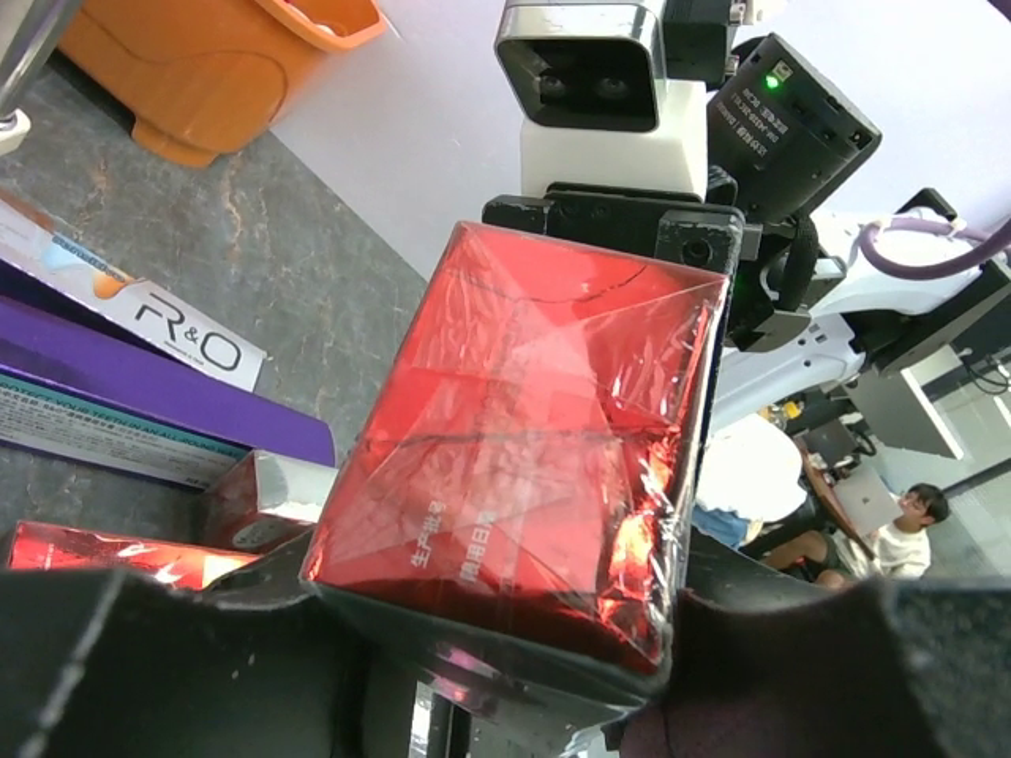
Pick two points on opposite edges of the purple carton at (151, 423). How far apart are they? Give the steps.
Physical span ≈ 6.1 cm
Opposite edges: (133, 472), (174, 362)
Span in the image = √((174 − 133)² + (472 − 362)²) = 117 px
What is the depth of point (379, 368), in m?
0.574
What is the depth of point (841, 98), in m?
0.212
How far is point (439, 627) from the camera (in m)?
0.070
